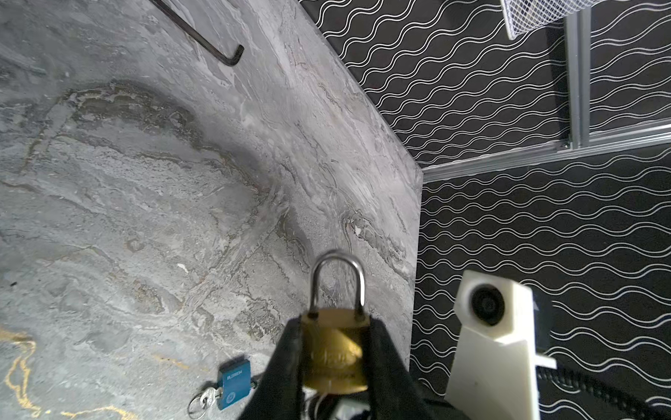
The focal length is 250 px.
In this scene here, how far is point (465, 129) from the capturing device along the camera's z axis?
684mm

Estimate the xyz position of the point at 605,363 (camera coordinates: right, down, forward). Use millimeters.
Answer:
(490, 259, 472)

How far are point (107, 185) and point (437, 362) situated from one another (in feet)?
2.400

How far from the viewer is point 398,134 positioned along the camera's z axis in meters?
0.753

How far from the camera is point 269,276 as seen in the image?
36.6 cm

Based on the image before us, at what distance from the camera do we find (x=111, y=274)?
240 mm

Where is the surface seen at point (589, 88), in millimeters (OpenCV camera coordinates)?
(539, -240, 508)

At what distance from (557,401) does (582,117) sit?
54.3cm

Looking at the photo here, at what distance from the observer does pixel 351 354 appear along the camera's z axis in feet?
0.253

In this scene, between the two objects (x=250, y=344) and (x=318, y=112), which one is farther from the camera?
(x=318, y=112)

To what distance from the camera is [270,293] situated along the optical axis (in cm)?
36.7

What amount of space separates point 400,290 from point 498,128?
481mm

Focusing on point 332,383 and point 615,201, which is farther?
point 615,201

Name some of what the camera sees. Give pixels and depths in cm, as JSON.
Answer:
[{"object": "brass padlock", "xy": [334, 353], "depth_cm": 7.8}]

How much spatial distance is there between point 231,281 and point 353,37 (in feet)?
1.688

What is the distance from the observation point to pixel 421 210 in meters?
0.864

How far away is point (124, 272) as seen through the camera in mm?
247

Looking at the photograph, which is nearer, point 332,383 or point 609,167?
point 332,383
